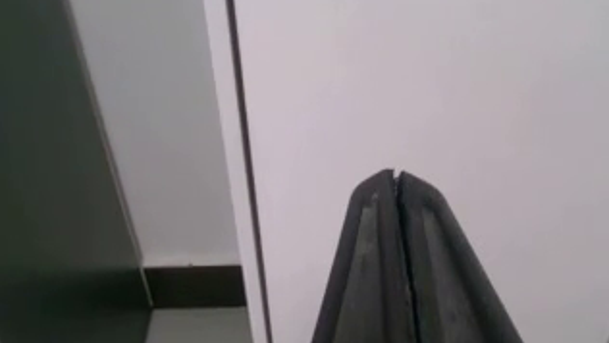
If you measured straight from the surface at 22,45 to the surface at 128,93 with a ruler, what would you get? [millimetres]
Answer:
156mm
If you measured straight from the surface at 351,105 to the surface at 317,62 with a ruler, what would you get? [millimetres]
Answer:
28mm
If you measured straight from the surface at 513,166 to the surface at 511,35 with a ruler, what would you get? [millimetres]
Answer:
77mm
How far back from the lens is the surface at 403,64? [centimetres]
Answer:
29.0cm
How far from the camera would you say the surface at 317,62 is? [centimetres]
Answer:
28.7cm
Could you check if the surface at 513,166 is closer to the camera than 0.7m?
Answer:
Yes
